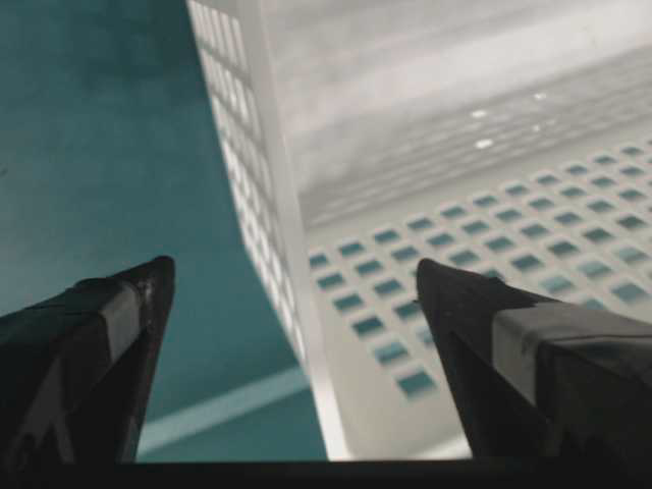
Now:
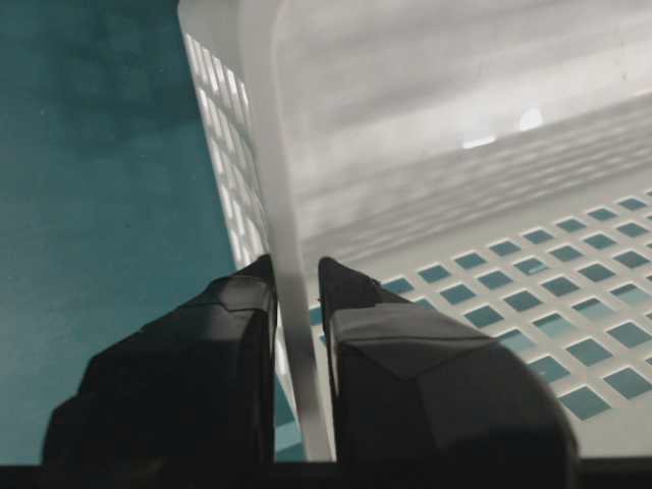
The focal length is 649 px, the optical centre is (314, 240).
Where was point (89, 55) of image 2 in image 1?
[107, 25]
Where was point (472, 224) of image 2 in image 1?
[455, 179]
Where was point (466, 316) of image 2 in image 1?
[445, 255]
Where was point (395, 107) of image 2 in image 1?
[380, 70]
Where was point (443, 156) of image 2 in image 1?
[427, 116]
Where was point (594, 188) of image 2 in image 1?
[570, 146]
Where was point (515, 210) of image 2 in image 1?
[496, 166]
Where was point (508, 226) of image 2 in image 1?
[489, 180]
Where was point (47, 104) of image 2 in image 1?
[71, 69]
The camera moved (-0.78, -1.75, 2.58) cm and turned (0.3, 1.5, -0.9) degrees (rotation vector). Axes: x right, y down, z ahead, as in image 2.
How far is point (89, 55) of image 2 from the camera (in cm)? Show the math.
Same point in image 1: (107, 25)
Lens distortion: small
With the camera's turn undone = (107, 25) rotated by (-0.3, -1.5, 0.9) degrees = (92, 24)
Shift in y = 24 − 55 = -31 px
Pixels from centre = 24 − 240 = -216 px
Depth = (focal length × move down − pixels from centre × move ahead) ÷ shift = (649 × (-1.75) − (-216) × 2.58) ÷ (-31) = (-1135.75 − (-557.28)) ÷ (-31) = -578.47 ÷ (-31) = 18.7 cm
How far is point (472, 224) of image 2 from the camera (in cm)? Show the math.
Same point in image 1: (455, 179)
Lens distortion: small
With the camera's turn undone = (455, 179) rotated by (-0.3, -1.5, 0.9) degrees = (438, 185)
Shift in y = 185 − 224 = -39 px
Pixels from centre = 185 − 240 = -55 px
Depth = (focal length × move down − pixels from centre × move ahead) ÷ shift = (649 × (-1.75) − (-55) × 2.58) ÷ (-39) = (-1135.75 − (-141.9)) ÷ (-39) = -993.85 ÷ (-39) = 25.5 cm
